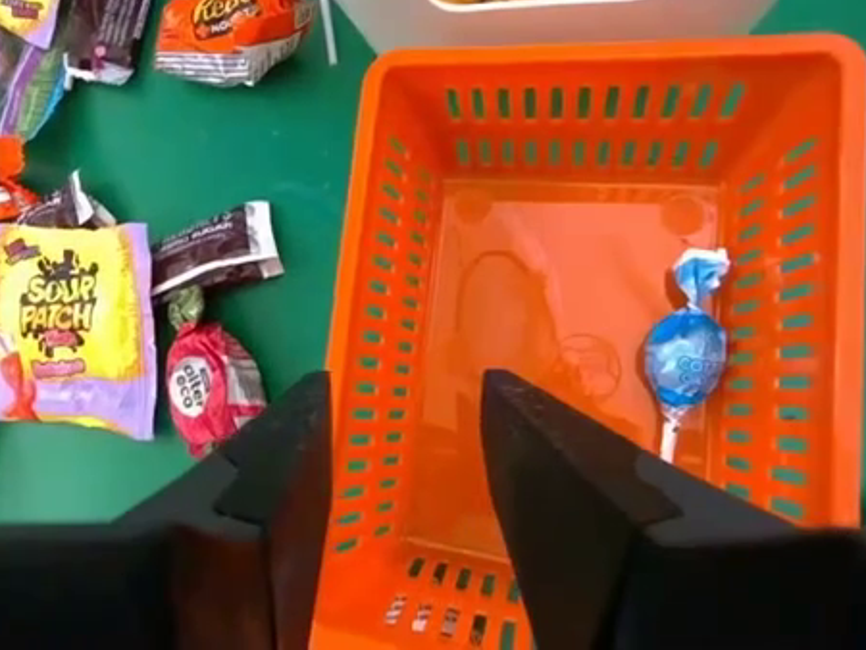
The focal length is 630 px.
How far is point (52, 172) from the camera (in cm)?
27.1
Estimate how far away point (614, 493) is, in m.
0.065
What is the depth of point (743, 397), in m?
0.163
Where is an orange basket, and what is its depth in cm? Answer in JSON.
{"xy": [560, 162], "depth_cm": 19.3}
